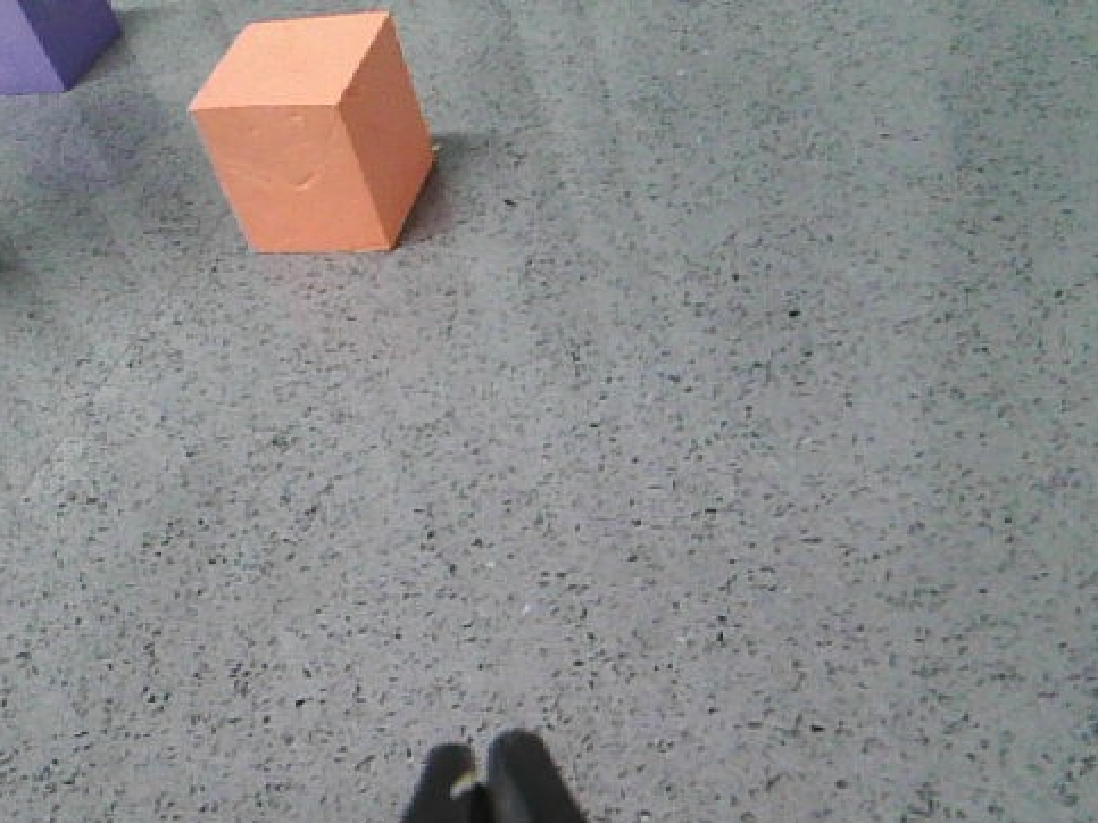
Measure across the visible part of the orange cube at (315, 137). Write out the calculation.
Actual size ≈ 8.0 cm
Opposite edges: (216, 169), (418, 105)
Size in the image = sqrt((418 - 216)^2 + (169 - 105)^2) = 212 px
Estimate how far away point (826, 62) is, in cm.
43.5
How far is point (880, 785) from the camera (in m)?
0.25
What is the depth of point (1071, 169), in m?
0.36
